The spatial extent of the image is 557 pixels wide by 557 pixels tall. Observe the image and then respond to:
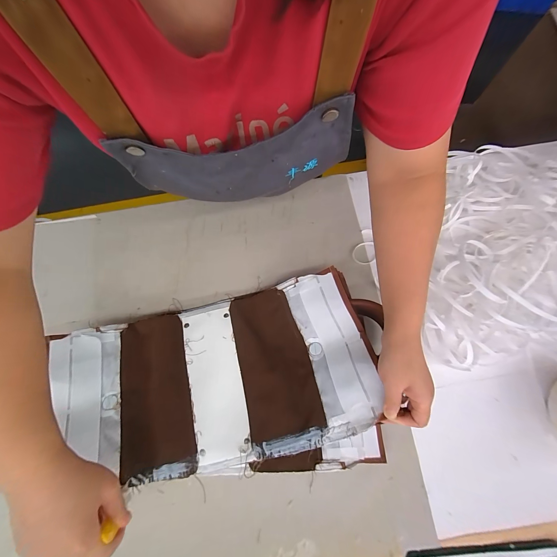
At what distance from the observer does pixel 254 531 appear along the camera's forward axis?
367mm

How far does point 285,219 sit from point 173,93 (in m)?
0.340

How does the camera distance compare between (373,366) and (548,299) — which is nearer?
(373,366)

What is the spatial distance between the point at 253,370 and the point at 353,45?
0.404 meters

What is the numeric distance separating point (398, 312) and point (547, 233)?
391 millimetres

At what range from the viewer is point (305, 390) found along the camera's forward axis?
0.361 meters

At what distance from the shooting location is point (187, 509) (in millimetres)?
377

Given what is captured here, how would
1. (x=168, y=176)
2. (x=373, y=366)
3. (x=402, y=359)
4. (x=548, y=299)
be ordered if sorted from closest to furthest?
(x=168, y=176), (x=402, y=359), (x=373, y=366), (x=548, y=299)

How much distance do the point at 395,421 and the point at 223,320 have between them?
0.979 ft

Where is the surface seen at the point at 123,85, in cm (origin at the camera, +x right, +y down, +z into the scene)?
(-10.7, -13.4, 16.4)

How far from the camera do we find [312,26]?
0.512 feet

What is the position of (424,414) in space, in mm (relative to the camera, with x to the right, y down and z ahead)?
(165, 154, 269)

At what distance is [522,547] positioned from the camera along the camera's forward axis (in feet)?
1.130

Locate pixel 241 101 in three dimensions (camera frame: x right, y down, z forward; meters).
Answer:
(-0.030, -0.147, 0.197)

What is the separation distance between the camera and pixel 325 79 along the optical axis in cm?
18.4

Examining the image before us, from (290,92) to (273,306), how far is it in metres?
0.303

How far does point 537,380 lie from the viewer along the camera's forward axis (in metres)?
0.412

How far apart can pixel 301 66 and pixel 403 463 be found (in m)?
0.540

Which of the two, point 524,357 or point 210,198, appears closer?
point 210,198

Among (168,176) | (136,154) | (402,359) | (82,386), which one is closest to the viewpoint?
(136,154)

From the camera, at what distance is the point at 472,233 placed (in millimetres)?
491

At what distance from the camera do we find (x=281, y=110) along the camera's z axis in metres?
0.203

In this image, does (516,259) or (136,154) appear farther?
(516,259)
